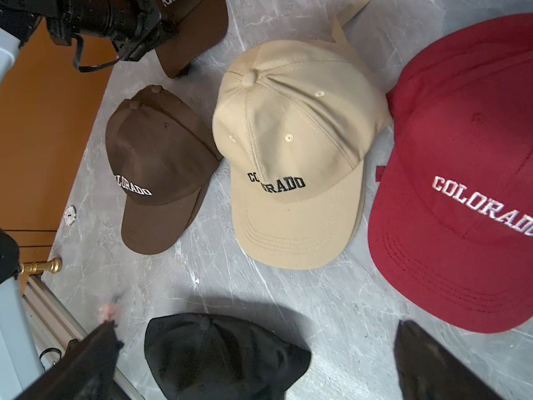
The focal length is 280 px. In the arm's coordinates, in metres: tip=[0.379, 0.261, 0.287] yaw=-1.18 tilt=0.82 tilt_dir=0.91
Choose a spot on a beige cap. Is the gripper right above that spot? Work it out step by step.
Beige cap: at (303, 112)
Spot straight below the gripper: (366, 273)
Error right in the image ≈ -0.034 m
Error up in the image ≈ 0.148 m
Image right, in the arm's axes = (cos(yaw), sin(yaw)) = (cos(-1.18), sin(-1.18)) = (0.381, -0.925)
Image up, in the arm's axes = (-sin(yaw), cos(yaw)) = (0.925, 0.381)
Move = error right × image right + error up × image up = -0.034 × (0.381, -0.925) + 0.148 × (0.925, 0.381) = (0.124, 0.088) m
Target = tip + move = (0.379, 0.261) + (0.124, 0.088) = (0.503, 0.349) m
Length of the move = √(0.124² + 0.088²) = 0.152 m
Lined up (within 0.02 m)? 0.152 ≥ 0.02, so no
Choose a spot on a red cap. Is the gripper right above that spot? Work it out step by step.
Red cap: at (531, 105)
Spot straight below the gripper: (366, 273)
Error right in the image ≈ 0.128 m
Error up in the image ≈ 0.115 m
Image right, in the arm's axes = (cos(yaw), sin(yaw)) = (cos(-1.18), sin(-1.18)) = (0.381, -0.925)
Image up, in the arm's axes = (-sin(yaw), cos(yaw)) = (0.925, 0.381)
Move = error right × image right + error up × image up = 0.128 × (0.381, -0.925) + 0.115 × (0.925, 0.381) = (0.155, -0.075) m
Target = tip + move = (0.379, 0.261) + (0.155, -0.075) = (0.534, 0.186) m
Length of the move = √(0.155² + (-0.075)²) = 0.172 m
Lined up (within 0.02 m)? 0.172 ≥ 0.02, so no
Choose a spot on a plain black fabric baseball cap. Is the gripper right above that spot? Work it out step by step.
Plain black fabric baseball cap: at (224, 368)
Spot straight below the gripper: (366, 273)
Error right in the image ≈ -0.148 m
Error up in the image ≈ -0.098 m
Image right, in the arm's axes = (cos(yaw), sin(yaw)) = (cos(-1.18), sin(-1.18)) = (0.381, -0.925)
Image up, in the arm's axes = (-sin(yaw), cos(yaw)) = (0.925, 0.381)
Move = error right × image right + error up × image up = -0.148 × (0.381, -0.925) + (-0.098) × (0.925, 0.381) = (-0.147, 0.100) m
Target = tip + move = (0.379, 0.261) + (-0.147, 0.100) = (0.232, 0.361) m
Length of the move = √((-0.147)² + 0.100²) = 0.178 m
Lined up (within 0.02 m)? 0.178 ≥ 0.02, so no
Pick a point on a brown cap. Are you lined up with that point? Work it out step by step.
Brown cap: at (165, 158)
Spot straight below the gripper: (366, 273)
Error right in the image ≈ -0.236 m
Error up in the image ≈ 0.134 m
Image right, in the arm's axes = (cos(yaw), sin(yaw)) = (cos(-1.18), sin(-1.18)) = (0.381, -0.925)
Image up, in the arm's axes = (-sin(yaw), cos(yaw)) = (0.925, 0.381)
Move = error right × image right + error up × image up = -0.236 × (0.381, -0.925) + 0.134 × (0.925, 0.381) = (0.034, 0.269) m
Target = tip + move = (0.379, 0.261) + (0.034, 0.269) = (0.413, 0.530) m
Length of the move = √(0.034² + 0.269²) = 0.271 m
Lined up (within 0.02 m)? 0.271 ≥ 0.02, so no
